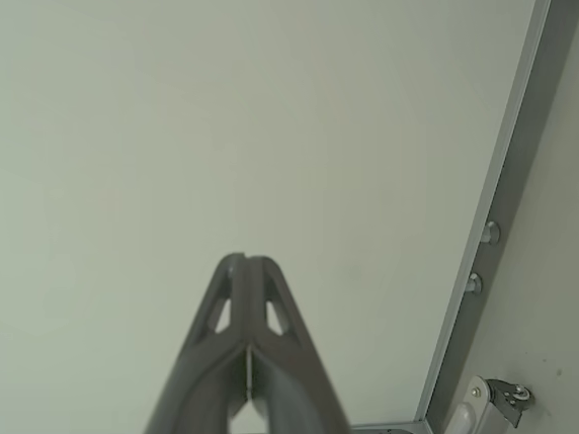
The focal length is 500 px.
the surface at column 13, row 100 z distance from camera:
56.7 centimetres
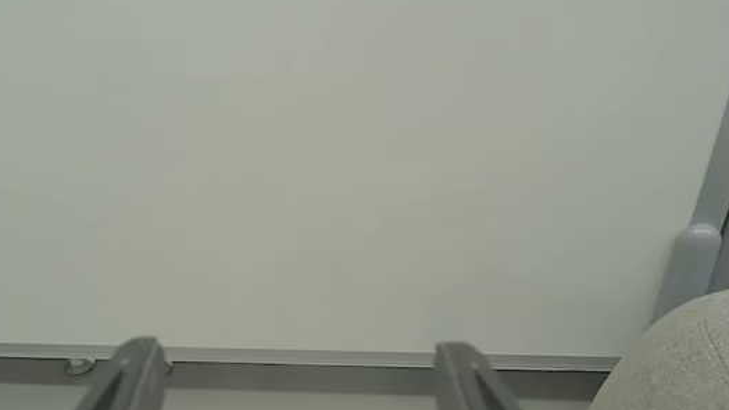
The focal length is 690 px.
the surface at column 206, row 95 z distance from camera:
61.7 centimetres
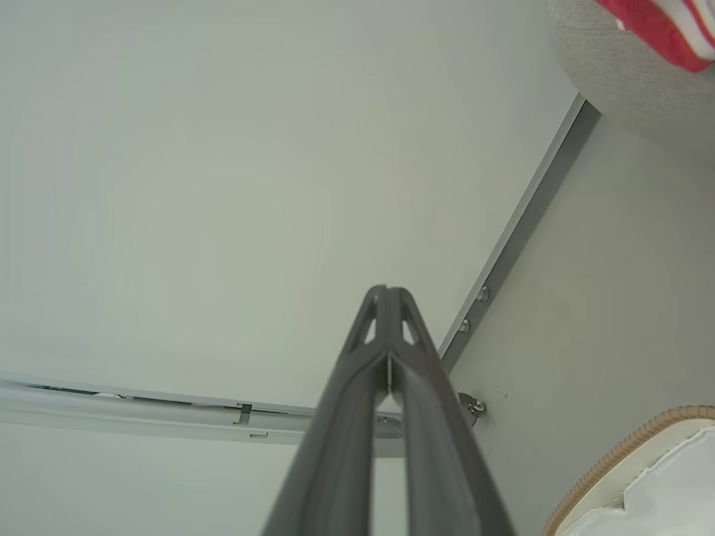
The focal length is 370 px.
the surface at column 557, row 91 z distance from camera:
59.0 centimetres
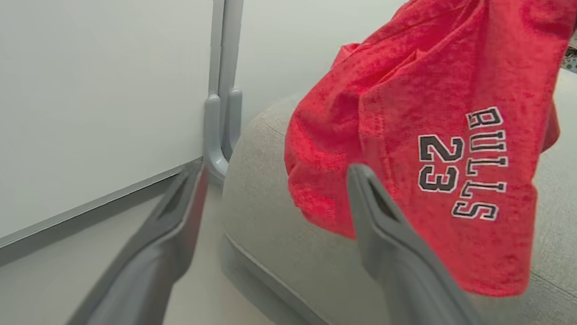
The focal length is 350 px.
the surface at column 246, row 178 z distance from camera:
52.4 centimetres
